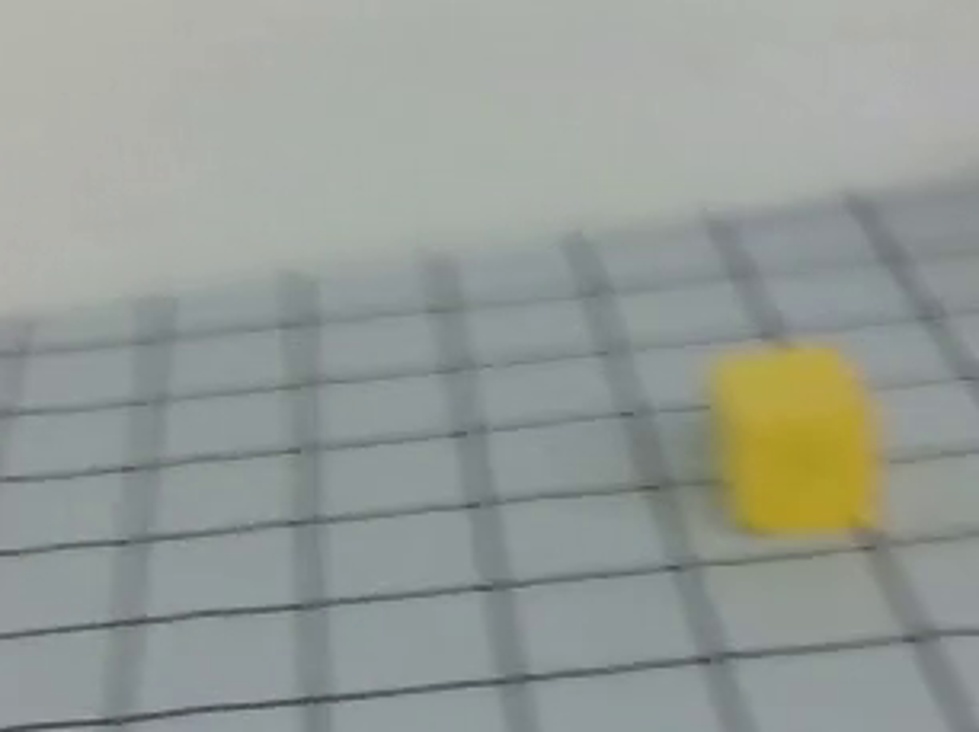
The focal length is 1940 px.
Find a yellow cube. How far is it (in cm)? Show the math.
Location: (795, 423)
Endpoints: (790, 350), (798, 529)
Size in pixels = √((798 − 790)² + (529 − 350)²) = 179 px
Actual size ≈ 4.8 cm
Depth = focal length × actual size ÷ size in pixels = 1940 × 4.8 ÷ 179 = 52.0 cm
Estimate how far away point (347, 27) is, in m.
0.658
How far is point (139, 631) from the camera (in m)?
0.517
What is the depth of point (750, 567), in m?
0.511
